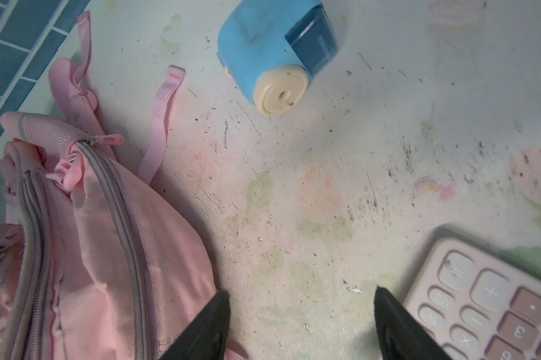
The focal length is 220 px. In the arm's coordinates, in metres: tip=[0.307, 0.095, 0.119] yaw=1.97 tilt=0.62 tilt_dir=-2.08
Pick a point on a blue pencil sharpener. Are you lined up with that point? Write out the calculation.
Blue pencil sharpener: at (278, 41)
Going straight down, the gripper lands at: (345, 238)
Gap right in the picture ≈ -0.033 m
Gap up in the picture ≈ 0.140 m
Picture right, in the arm's axes = (cos(yaw), sin(yaw)) = (cos(1.97), sin(1.97)) = (-0.389, 0.921)
Picture up, in the arm's axes = (-sin(yaw), cos(yaw)) = (-0.921, -0.389)
Move = gap right * picture right + gap up * picture up = -0.033 * (-0.389, 0.921) + 0.140 * (-0.921, -0.389) = (-0.116, -0.085) m
Target = tip + move = (0.307, 0.095) + (-0.116, -0.085) = (0.191, 0.010) m
Distance to move = sqrt((-0.116)^2 + (-0.085)^2) = 0.144 m
Lined up (within 0.02 m)? 0.144 >= 0.02, so no
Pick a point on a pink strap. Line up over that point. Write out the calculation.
Pink strap: at (154, 157)
Going straight down, the gripper lands at: (345, 238)
Gap right in the picture ≈ -0.235 m
Gap up in the picture ≈ 0.076 m
Picture right, in the arm's axes = (cos(yaw), sin(yaw)) = (cos(1.97), sin(1.97)) = (-0.389, 0.921)
Picture up, in the arm's axes = (-sin(yaw), cos(yaw)) = (-0.921, -0.389)
Move = gap right * picture right + gap up * picture up = -0.235 * (-0.389, 0.921) + 0.076 * (-0.921, -0.389) = (0.021, -0.246) m
Target = tip + move = (0.307, 0.095) + (0.021, -0.246) = (0.328, -0.151) m
Distance to move = sqrt(0.021^2 + (-0.246)^2) = 0.247 m
Lined up already (within 0.02 m)? 0.247 >= 0.02, so no
